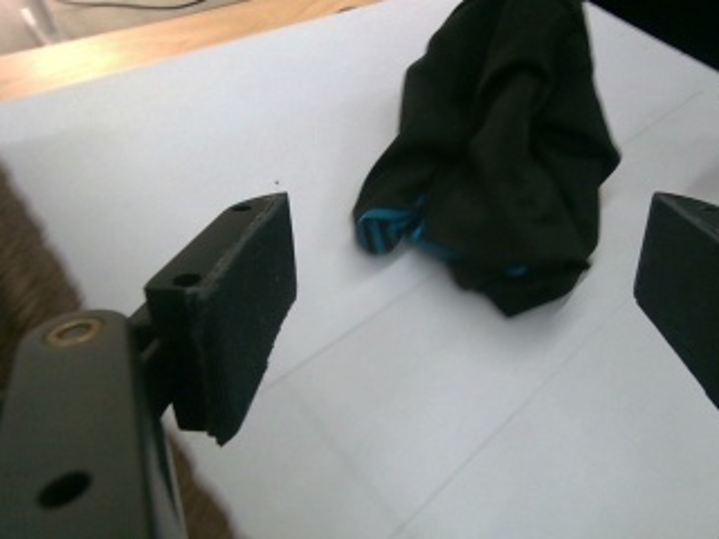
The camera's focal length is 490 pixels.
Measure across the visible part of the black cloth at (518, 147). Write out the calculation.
Real size ~ 14.7 cm
Edges: (403, 102), (603, 181)
Size in pixels = sqrt((603 - 403)**2 + (181 - 102)**2) = 215 px
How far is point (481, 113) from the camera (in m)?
0.30
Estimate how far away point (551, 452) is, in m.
0.24
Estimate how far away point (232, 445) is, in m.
0.22
